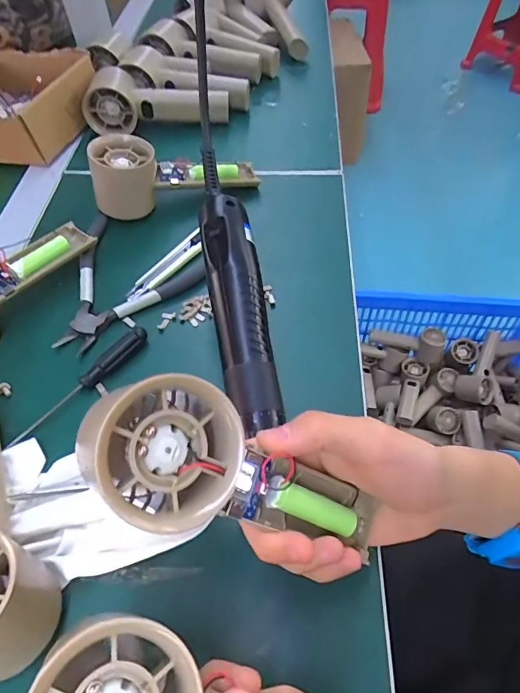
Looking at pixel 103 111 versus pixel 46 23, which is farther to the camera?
pixel 46 23

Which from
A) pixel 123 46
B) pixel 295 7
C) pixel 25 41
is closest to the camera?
pixel 123 46

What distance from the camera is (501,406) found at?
88.6 cm

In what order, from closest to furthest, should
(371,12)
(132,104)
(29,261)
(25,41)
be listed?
1. (29,261)
2. (132,104)
3. (25,41)
4. (371,12)

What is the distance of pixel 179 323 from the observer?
14.17 inches

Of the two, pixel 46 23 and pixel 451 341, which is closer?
pixel 46 23

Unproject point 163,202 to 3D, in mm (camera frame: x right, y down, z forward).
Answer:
(-92, -137, 426)

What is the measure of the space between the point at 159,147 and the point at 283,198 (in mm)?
158

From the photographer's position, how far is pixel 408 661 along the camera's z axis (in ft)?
1.118

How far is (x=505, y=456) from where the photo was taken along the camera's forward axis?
28.0 centimetres

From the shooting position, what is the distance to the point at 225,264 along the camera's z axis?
31.0 cm

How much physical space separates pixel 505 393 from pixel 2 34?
105.2cm

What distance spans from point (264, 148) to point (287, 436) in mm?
465

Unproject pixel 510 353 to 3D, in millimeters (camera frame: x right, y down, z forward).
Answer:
(535, 15, 952)

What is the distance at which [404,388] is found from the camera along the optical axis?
3.035ft

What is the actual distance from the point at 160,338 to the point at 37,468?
0.415ft

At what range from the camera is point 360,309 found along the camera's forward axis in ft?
3.085

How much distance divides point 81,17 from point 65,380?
478mm

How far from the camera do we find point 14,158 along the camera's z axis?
1.556 ft

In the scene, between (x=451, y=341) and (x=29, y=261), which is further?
(x=451, y=341)

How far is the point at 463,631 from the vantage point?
1.122ft

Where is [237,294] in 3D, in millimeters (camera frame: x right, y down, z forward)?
(-15, -35, 299)

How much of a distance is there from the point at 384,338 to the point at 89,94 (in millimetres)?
712
